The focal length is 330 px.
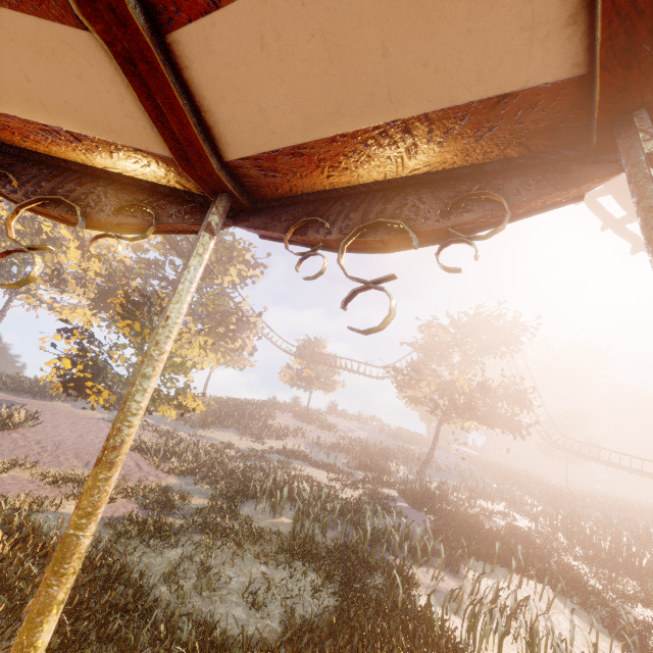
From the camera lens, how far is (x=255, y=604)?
7133mm

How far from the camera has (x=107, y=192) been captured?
6.88ft

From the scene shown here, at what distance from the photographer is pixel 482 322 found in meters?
26.0

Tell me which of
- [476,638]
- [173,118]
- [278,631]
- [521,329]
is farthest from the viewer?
[521,329]

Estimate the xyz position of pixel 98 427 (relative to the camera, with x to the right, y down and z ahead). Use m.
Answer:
(-15.66, 6.90, 22.42)

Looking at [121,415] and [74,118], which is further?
[74,118]

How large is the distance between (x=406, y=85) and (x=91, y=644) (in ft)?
24.9

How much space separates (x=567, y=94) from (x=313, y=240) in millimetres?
1218

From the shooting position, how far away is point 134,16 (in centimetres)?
109

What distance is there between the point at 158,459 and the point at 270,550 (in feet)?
31.4

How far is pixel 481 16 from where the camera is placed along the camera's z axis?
1.01 m

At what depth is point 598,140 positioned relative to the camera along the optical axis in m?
1.33

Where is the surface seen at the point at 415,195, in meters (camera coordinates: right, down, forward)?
(0.46, -0.68, 1.70)

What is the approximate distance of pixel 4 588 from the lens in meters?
4.71

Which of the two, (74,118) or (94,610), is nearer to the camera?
(74,118)

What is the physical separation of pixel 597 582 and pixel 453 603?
34.7ft

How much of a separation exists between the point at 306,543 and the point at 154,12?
11.8 metres

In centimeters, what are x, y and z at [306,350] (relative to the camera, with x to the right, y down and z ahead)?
(-288, 347, 4728)

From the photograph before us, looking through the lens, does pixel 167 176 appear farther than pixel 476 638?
No

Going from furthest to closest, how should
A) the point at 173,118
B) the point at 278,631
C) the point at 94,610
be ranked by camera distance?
the point at 278,631 > the point at 94,610 > the point at 173,118

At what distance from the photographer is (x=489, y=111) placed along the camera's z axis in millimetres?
1282

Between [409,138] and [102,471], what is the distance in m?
1.91

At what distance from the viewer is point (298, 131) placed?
1.47 metres
